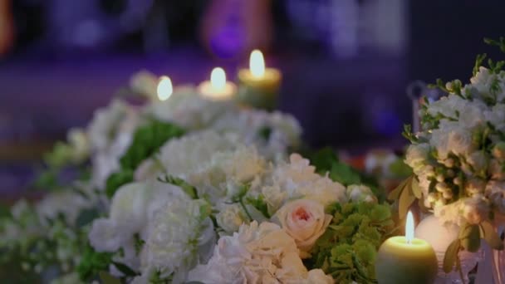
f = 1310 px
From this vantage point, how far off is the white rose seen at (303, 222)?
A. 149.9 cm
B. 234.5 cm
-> A.
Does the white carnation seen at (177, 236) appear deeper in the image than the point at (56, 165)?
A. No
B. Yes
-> A.
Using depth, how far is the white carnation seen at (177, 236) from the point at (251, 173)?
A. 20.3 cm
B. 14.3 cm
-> B.
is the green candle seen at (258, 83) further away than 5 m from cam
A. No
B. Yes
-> A.
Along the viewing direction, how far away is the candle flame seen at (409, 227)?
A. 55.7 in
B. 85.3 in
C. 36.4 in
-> A.
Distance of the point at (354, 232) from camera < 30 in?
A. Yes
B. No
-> B.
